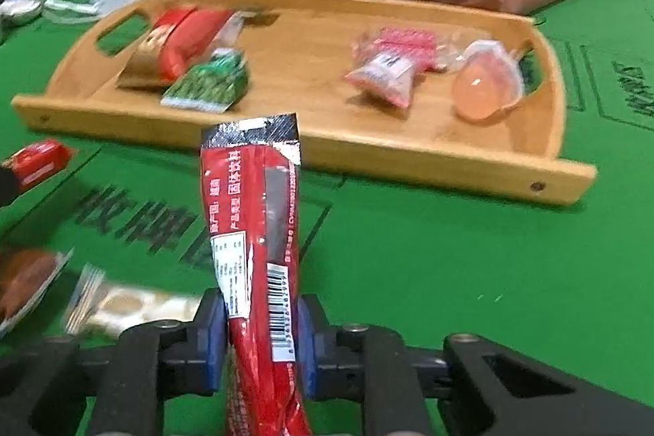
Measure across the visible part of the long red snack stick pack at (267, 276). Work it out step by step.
Actual span ≈ 2.2 cm
Opposite edges: (217, 279), (297, 275)
Span in pixels = √((297 - 217)² + (279 - 275)²) = 80 px
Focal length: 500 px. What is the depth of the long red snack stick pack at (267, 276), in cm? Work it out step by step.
Distance = focal length · actual span / span in pixels = 500 · 2.2 / 80 = 13.8 cm
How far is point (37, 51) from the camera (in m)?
0.483
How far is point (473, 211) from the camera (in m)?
0.249
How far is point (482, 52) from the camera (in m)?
0.286
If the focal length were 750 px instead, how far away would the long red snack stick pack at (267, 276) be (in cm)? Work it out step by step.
Distance = focal length · actual span / span in pixels = 750 · 2.2 / 80 = 20.6 cm
